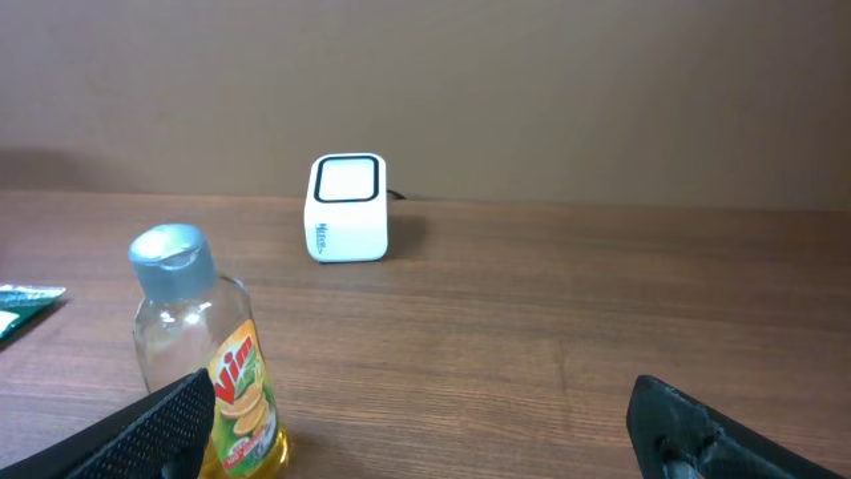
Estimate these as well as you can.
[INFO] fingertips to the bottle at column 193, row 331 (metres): 0.15
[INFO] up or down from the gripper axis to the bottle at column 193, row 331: down
